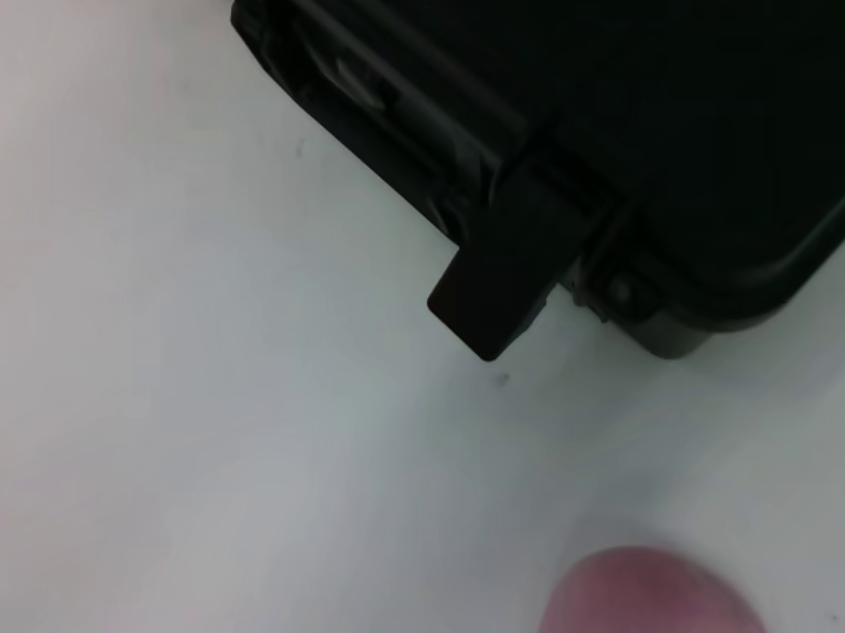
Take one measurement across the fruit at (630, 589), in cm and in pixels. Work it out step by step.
Actual size ~ 5.5 cm
Endpoints: (554, 589), (733, 589)
Apparent size = 733 - 554 = 179 px
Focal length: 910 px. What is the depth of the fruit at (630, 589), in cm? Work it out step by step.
Distance from the camera = focal length * actual size / apparent size = 910 * 5.5 / 179 = 28.0 cm
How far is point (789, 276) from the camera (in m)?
0.21
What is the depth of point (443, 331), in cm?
32.9
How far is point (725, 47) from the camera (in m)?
0.21
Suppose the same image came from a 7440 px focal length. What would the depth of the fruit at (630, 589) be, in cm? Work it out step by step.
Distance from the camera = focal length * actual size / apparent size = 7440 * 5.5 / 179 = 228.6 cm
